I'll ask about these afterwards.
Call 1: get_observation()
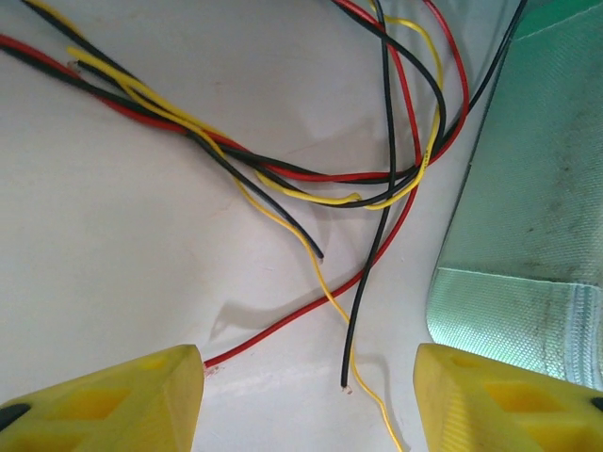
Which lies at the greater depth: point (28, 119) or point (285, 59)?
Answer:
point (285, 59)
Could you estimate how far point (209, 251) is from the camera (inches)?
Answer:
6.6
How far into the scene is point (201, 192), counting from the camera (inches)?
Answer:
6.6
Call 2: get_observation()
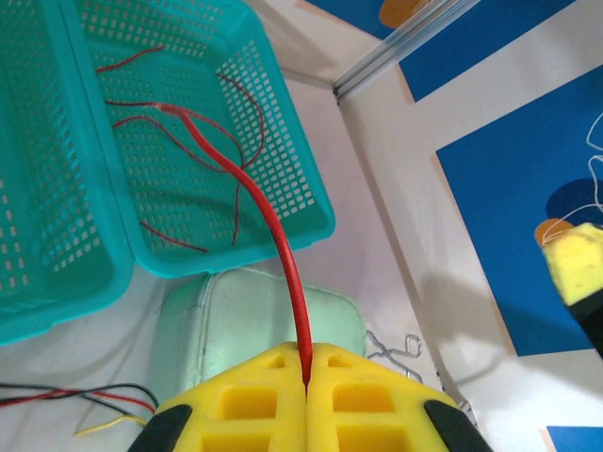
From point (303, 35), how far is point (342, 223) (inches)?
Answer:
13.7
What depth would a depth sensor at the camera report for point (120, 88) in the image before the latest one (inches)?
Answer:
6.0
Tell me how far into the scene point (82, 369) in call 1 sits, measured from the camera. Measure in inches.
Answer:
5.8
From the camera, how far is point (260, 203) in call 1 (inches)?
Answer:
7.0
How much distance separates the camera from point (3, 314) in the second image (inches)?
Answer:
8.8
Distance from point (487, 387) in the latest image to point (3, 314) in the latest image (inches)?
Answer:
30.7
